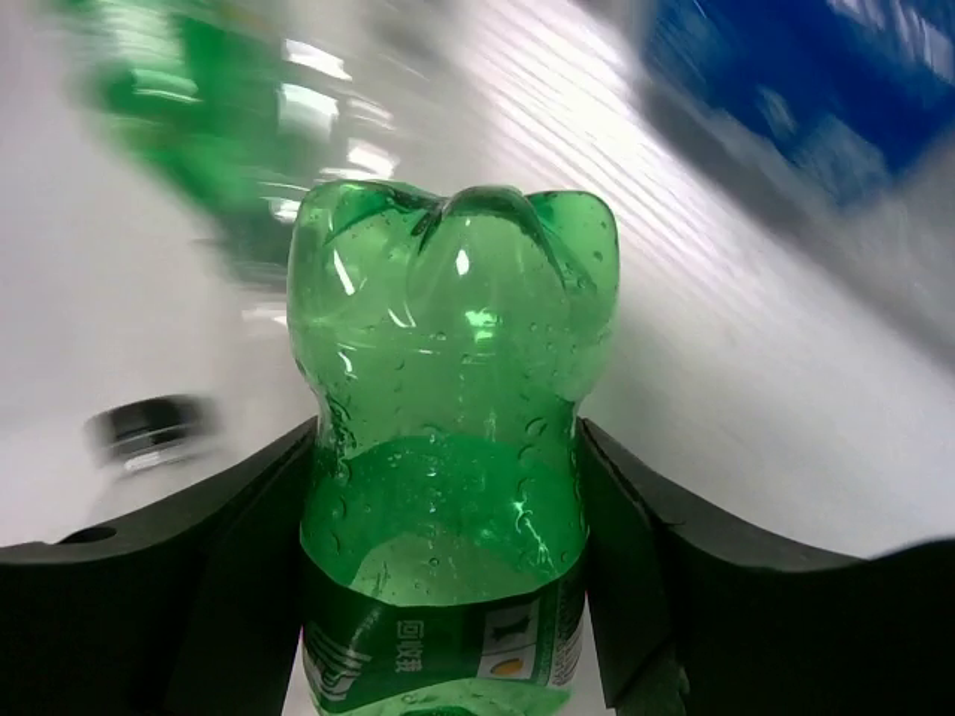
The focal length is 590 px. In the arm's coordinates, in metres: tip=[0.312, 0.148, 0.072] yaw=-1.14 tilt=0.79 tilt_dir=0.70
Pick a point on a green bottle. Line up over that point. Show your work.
Green bottle: pixel (449, 449)
Spot straight below the gripper: (453, 431)
Gap right in the picture: about 0.014 m
Gap up in the picture: about 0.009 m, after correcting for the viewing angle (in raw pixels, the point is below the landing spot)
Picture right, in the arm's axes = (cos(yaw), sin(yaw)) = (cos(-1.14), sin(-1.14)) = (0.418, -0.909)
Picture up, in the arm's axes = (-sin(yaw), cos(yaw)) = (0.909, 0.418)
Move = gap right * picture right + gap up * picture up = 0.014 * (0.418, -0.909) + 0.009 * (0.909, 0.418) = (0.014, -0.009) m
New position = tip + move = (0.312, 0.148) + (0.014, -0.009) = (0.326, 0.139) m
Distance to move = sqrt(0.014^2 + (-0.009)^2) = 0.017 m
Already lined up (within 0.02 m)? 0.017 < 0.02, so yes
